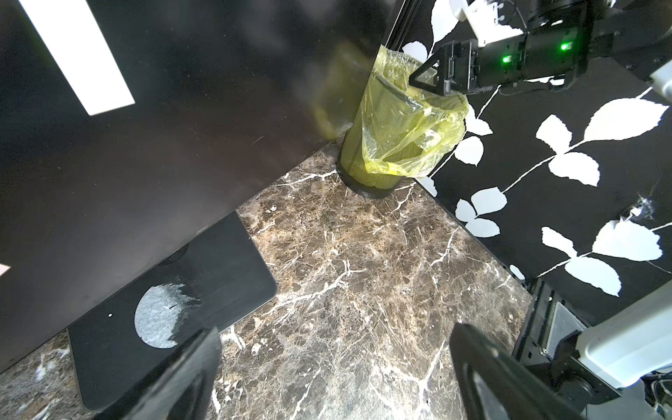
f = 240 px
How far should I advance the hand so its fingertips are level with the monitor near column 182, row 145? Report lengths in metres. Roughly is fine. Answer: 0.11 m
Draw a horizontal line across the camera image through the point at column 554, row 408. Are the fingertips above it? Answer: yes
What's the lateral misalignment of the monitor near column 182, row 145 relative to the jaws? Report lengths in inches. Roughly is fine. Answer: 4 in left
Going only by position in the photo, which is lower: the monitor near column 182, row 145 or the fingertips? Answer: the fingertips
